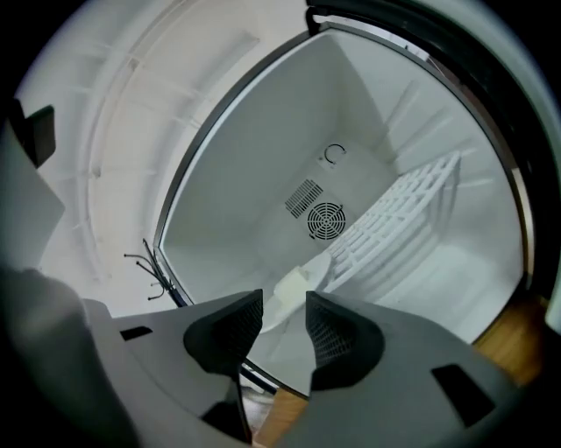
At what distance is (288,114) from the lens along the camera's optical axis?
0.520 ft

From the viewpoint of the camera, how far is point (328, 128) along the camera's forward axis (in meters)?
0.241

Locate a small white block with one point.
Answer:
[293,283]

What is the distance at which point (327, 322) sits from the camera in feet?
0.230

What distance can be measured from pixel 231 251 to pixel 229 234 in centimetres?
4.2

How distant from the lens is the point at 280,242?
0.329 m

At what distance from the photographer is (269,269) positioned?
0.338 meters

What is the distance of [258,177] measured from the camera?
0.760 ft

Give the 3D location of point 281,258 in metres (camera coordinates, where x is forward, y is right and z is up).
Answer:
(0.329, -0.001, -0.085)

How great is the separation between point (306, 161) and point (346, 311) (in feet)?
0.989

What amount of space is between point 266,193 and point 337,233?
18.3 centimetres

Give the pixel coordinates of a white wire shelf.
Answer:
(394, 219)

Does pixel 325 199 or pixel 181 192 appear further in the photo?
pixel 325 199

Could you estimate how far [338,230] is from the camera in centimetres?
28.3

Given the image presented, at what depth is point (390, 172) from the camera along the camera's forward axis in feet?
0.773

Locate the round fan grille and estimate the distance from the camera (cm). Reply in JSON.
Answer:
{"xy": [324, 219], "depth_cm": 29.4}

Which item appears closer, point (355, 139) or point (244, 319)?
point (244, 319)

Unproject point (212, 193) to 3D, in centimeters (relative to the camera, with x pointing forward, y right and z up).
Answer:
(18.3, -10.4, 4.7)

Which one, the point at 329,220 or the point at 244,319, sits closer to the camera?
the point at 244,319

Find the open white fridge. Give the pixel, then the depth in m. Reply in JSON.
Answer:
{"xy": [263, 175], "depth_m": 0.239}

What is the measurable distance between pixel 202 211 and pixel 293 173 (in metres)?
0.212
